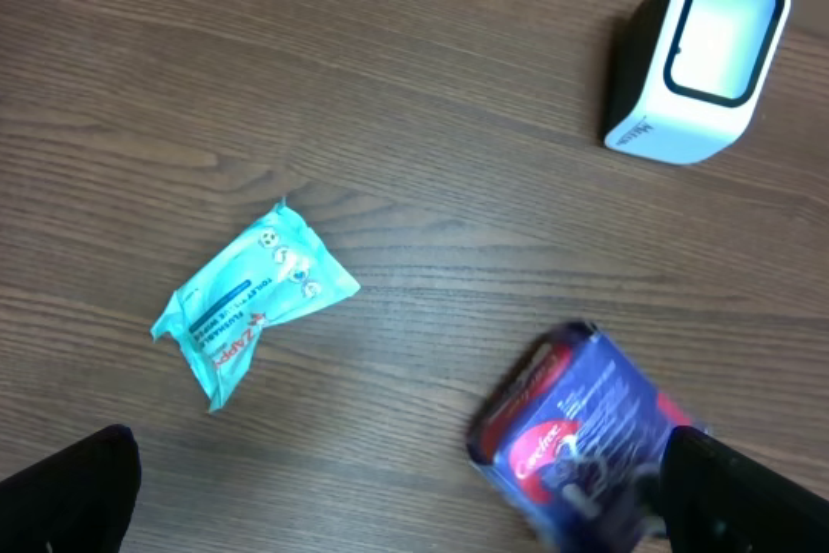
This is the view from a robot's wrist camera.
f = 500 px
Determine the left-right offset of the teal packet near x=274, y=277 from the fingertips. Report lengths in mm.
76 millimeters to the left
how much further forward from the fingertips to the teal packet near x=274, y=277
Report lengths in mm.
roughly 224 millimeters
